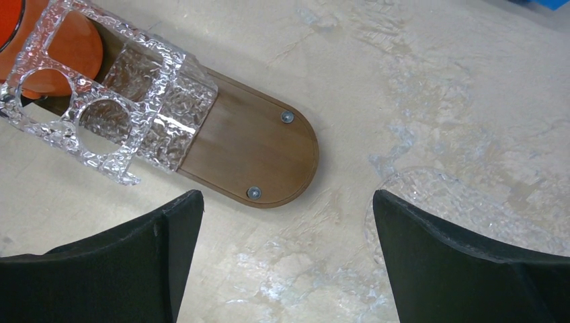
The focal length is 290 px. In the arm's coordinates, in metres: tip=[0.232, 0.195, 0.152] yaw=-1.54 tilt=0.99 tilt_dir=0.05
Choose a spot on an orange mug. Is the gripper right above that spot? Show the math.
Orange mug: pixel (76, 47)
Spot straight below the gripper: (292, 194)
Error right in the image ≈ -0.176 m
Error up in the image ≈ 0.120 m
Image right, in the arm's axes = (cos(yaw), sin(yaw)) = (cos(-1.54), sin(-1.54)) = (0.031, -1.000)
Image up, in the arm's axes = (-sin(yaw), cos(yaw)) = (1.000, 0.031)
Move = error right × image right + error up × image up = -0.176 × (0.031, -1.000) + 0.120 × (1.000, 0.031) = (0.115, 0.180) m
Goal = tip + move = (0.232, 0.195) + (0.115, 0.180) = (0.347, 0.375) m
Distance to move = √(0.115² + 0.180²) = 0.214 m
Lined up (within 0.02 m)? 0.214 ≥ 0.02, so no
